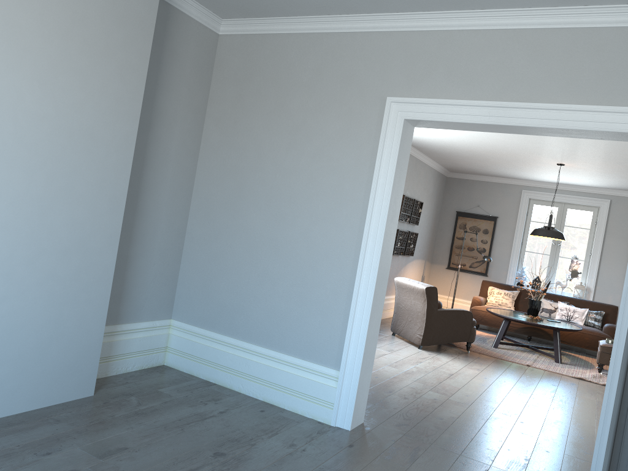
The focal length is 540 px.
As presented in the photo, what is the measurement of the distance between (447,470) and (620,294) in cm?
741

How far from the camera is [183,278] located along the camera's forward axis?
432 cm

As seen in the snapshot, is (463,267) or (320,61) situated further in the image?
(463,267)

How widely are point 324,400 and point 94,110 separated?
231 centimetres

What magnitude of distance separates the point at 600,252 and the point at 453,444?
7.01 m

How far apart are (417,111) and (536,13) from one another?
867 millimetres

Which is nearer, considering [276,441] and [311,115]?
[276,441]

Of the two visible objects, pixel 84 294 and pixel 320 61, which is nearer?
pixel 84 294

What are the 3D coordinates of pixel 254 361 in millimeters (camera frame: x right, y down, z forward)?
(-430, 932, 3911)

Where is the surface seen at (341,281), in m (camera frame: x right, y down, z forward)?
(0.18, 0.34, 3.68)

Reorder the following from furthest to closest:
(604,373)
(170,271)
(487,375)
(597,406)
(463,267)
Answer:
(463,267) → (604,373) → (487,375) → (597,406) → (170,271)

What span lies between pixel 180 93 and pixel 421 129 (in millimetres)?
3817

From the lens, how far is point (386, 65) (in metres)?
3.63

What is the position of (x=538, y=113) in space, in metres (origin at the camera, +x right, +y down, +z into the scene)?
(1.30, -0.68, 3.15)

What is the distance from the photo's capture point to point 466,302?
33.9 ft

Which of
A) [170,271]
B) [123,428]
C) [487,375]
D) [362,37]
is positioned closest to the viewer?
[123,428]

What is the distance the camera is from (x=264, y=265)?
13.0 feet

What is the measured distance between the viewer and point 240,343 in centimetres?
401

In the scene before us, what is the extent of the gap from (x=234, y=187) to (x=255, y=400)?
5.15 feet

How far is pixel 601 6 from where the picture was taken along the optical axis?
2970mm

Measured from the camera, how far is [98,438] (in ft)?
9.34

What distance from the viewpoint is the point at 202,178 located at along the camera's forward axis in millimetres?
4301

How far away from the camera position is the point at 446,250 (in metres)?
10.6
